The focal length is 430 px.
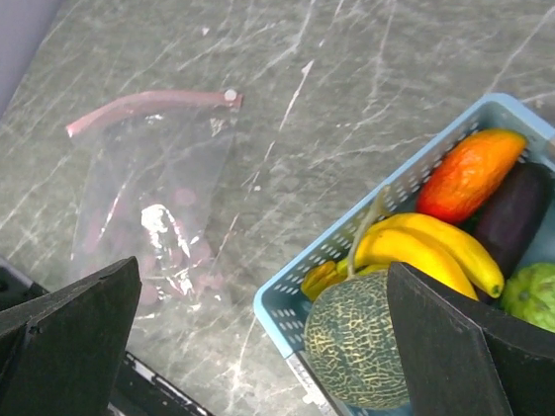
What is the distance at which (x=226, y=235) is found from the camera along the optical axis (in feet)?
1.728

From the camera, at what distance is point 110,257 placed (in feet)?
1.913

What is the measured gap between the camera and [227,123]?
56.6cm

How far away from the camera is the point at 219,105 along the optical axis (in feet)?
1.888

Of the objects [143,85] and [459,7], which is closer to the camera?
[459,7]

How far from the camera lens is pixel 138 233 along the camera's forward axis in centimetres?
57.5

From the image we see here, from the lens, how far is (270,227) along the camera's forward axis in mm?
508

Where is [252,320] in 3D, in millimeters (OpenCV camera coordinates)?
(-28, 129, 488)

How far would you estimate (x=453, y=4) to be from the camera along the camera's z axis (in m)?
0.493

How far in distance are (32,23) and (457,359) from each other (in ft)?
2.890

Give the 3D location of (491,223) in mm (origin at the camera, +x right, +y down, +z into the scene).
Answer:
(189, 14, 376)

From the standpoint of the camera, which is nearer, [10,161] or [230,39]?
[230,39]

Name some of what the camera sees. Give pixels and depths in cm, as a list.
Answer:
- green vegetable (554,300): 32.7 cm

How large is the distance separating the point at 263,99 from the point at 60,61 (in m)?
0.395

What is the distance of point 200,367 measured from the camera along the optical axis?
49.8 cm

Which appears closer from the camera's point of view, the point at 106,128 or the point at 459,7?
the point at 459,7

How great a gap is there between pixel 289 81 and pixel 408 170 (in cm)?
22.9

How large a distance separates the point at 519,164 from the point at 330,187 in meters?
0.192
